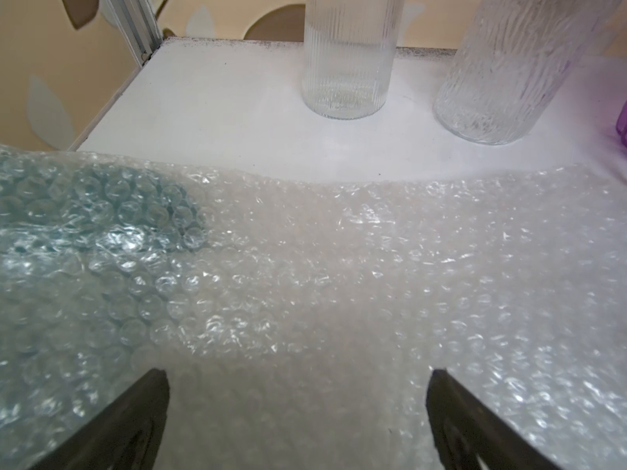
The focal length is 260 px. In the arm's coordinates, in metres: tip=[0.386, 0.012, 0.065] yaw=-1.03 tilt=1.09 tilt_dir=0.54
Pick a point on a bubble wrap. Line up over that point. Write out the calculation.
Bubble wrap: pixel (341, 288)
Where the gripper would land: (297, 396)
Offset right in the picture ≈ 0.027 m
Offset up in the picture ≈ 0.055 m
Picture right, in the arm's axes = (cos(yaw), sin(yaw)) = (cos(-1.03), sin(-1.03)) = (0.515, -0.857)
Picture up, in the arm's axes = (-sin(yaw), cos(yaw)) = (0.857, 0.515)
Move = offset right * picture right + offset up * picture up = 0.027 * (0.515, -0.857) + 0.055 * (0.857, 0.515) = (0.061, 0.005) m
New position = tip + move = (0.386, 0.012) + (0.061, 0.005) = (0.447, 0.017) m
Length of the move = sqrt(0.061^2 + 0.005^2) = 0.061 m
Lined up to begin with (within 0.02 m)? 0.061 >= 0.02, so no
